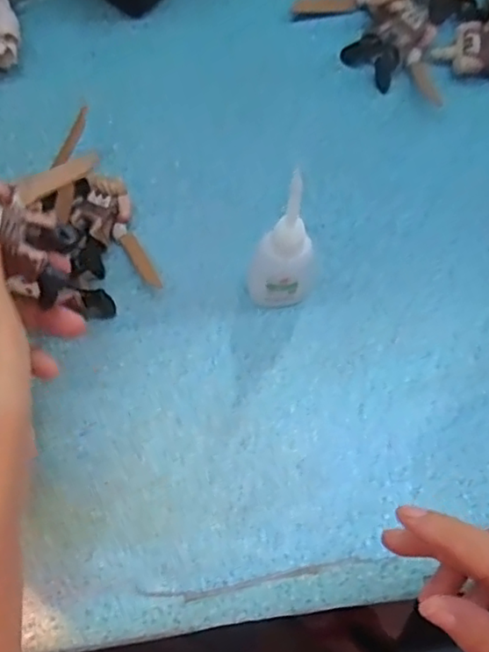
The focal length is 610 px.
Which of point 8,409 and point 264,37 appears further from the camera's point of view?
point 264,37

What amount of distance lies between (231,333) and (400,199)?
130 millimetres

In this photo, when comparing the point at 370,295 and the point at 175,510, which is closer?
the point at 175,510

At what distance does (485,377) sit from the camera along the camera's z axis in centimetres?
34.1

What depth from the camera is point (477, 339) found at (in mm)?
352

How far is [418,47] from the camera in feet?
1.373

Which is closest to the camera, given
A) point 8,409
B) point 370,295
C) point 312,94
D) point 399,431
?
point 8,409

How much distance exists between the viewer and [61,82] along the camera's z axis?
0.412 metres

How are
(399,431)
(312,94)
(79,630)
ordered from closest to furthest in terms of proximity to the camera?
(79,630)
(399,431)
(312,94)

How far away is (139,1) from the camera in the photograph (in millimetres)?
434

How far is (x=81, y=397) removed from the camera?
33.0 cm

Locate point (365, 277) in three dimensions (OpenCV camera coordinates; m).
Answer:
(0.069, -0.025, 0.368)

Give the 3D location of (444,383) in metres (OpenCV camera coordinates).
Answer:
(0.108, 0.034, 0.341)

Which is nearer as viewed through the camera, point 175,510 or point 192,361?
point 175,510

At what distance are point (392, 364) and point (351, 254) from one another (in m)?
0.071

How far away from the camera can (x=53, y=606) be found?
285mm

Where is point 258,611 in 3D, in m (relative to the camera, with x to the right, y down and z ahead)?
(0.007, 0.143, 0.290)

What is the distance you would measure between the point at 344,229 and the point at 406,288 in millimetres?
50

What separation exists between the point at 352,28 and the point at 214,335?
0.744ft

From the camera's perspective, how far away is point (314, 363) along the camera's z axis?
345 millimetres

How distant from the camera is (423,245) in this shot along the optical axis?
1.234 ft

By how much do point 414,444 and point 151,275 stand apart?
170 mm

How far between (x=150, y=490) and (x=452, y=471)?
0.160 m
